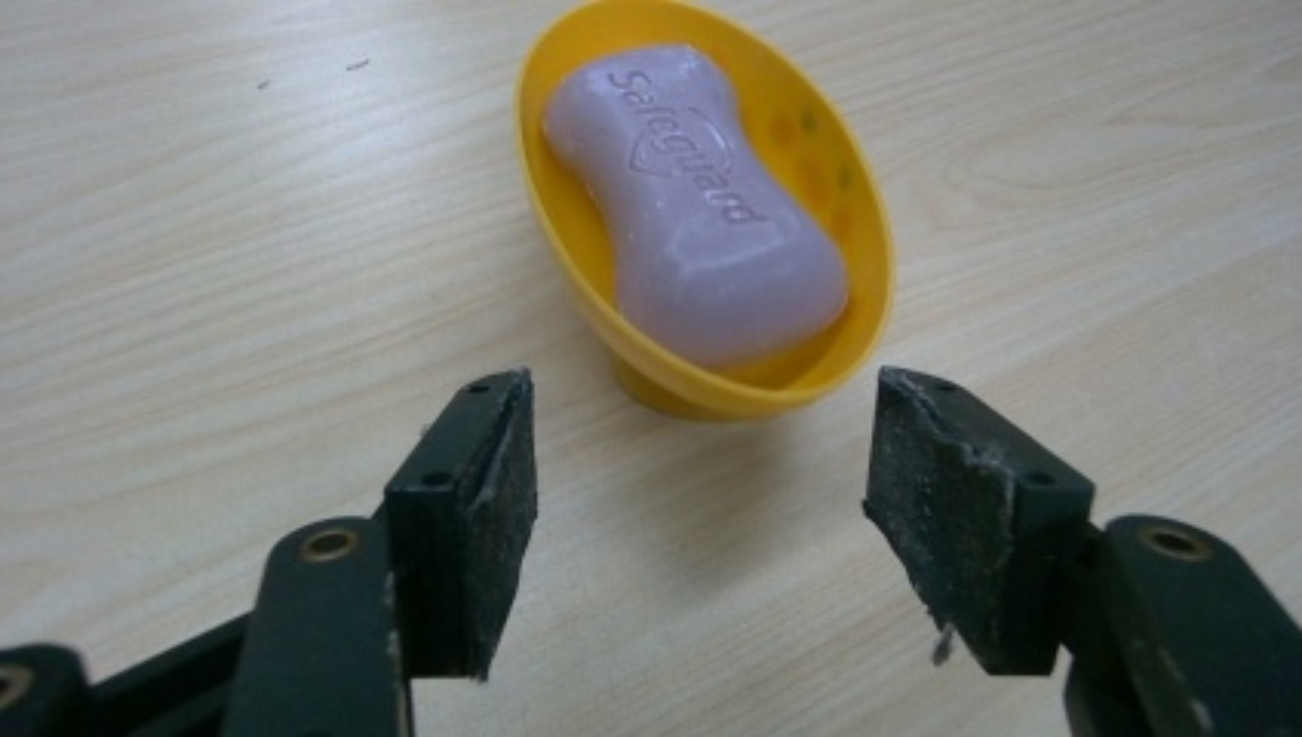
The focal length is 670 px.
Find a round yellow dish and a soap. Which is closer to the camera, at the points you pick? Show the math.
Round yellow dish: at (796, 133), depth ≈ 16.6 cm
Soap: at (729, 268), depth ≈ 13.3 cm
Depths: 13.3 < 16.6
Answer: soap
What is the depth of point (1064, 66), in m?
0.257
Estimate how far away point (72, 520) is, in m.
0.152
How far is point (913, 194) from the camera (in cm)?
21.7
